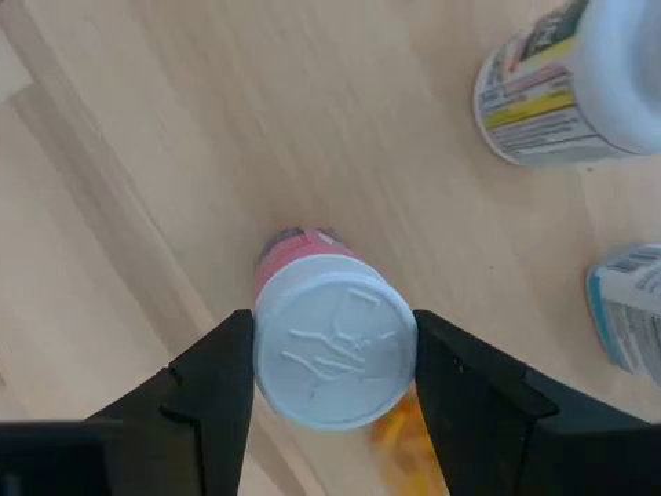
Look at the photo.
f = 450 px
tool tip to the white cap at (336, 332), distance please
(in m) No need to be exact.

0.01

